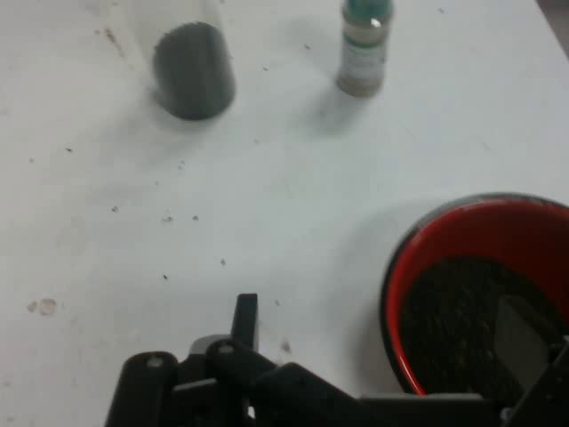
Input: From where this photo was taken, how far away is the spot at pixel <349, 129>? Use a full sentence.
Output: The z-distance from the camera to the spot at pixel <349, 129> is 43 cm.
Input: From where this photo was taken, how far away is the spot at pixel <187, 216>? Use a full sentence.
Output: The z-distance from the camera to the spot at pixel <187, 216> is 41 cm.
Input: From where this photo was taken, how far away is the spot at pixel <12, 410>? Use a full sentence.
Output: The z-distance from the camera to the spot at pixel <12, 410> is 35 cm.
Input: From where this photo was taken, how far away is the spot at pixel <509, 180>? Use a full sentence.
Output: The z-distance from the camera to the spot at pixel <509, 180> is 40 cm.
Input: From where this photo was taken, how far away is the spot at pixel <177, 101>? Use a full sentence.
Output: The z-distance from the camera to the spot at pixel <177, 101> is 42 cm.
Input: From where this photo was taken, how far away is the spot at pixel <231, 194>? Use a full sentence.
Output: The z-distance from the camera to the spot at pixel <231, 194> is 41 cm.
